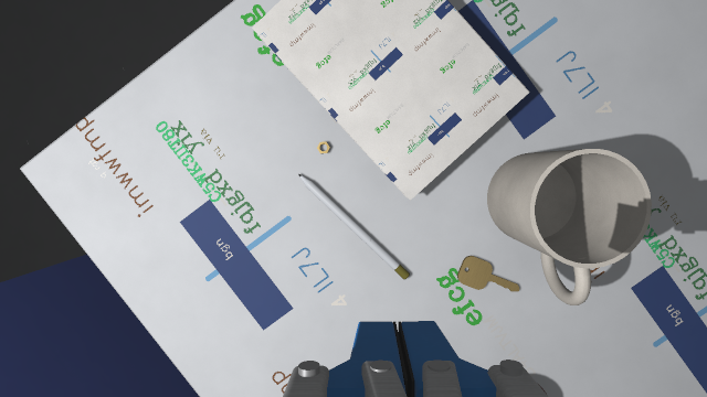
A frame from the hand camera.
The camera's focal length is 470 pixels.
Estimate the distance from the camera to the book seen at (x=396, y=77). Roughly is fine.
367 millimetres

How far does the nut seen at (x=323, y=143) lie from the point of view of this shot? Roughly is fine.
395 millimetres

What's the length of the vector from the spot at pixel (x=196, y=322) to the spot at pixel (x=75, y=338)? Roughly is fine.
498 millimetres

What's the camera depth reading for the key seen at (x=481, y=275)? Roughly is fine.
402 millimetres

